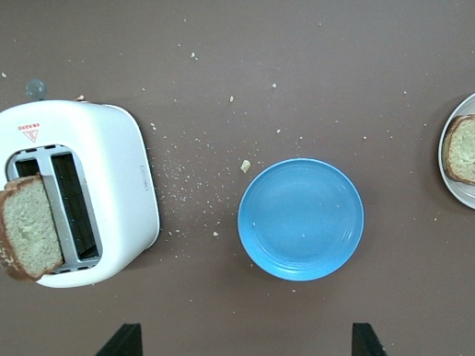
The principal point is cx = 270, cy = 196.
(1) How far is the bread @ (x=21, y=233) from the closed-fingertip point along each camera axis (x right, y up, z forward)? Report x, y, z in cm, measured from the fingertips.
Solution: (-24.7, 2.4, 20.1)
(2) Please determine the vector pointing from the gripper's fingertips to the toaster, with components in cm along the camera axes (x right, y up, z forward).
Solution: (-20.0, 11.8, 23.6)
